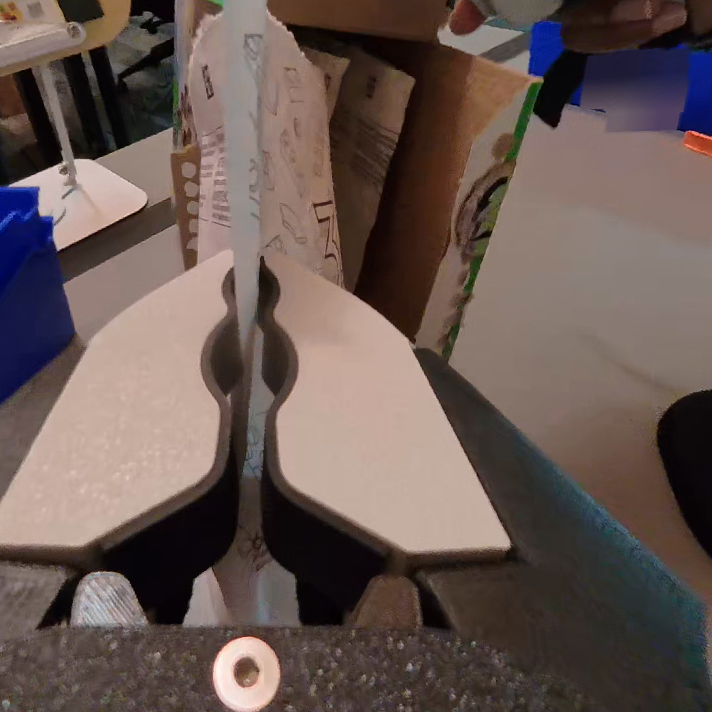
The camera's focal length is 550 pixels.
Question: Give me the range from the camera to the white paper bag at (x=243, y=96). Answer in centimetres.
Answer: 9.4 cm

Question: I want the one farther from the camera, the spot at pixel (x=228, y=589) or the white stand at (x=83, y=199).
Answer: The white stand at (x=83, y=199)

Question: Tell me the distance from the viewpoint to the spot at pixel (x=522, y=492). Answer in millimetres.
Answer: 78 mm

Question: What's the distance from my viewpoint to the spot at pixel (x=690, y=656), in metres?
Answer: 0.066 m

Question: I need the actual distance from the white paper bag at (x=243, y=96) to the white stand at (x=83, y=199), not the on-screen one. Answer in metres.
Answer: 0.535 m

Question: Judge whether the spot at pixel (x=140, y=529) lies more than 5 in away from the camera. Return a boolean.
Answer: False

